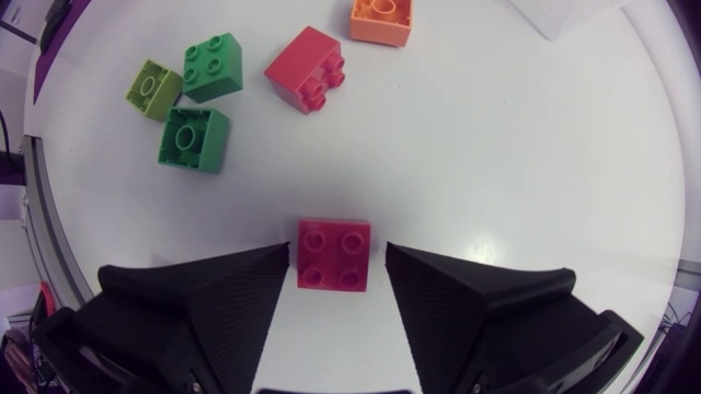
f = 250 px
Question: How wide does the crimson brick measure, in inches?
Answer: 1.2 inches.

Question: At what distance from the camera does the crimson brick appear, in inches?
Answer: 4.2 inches.

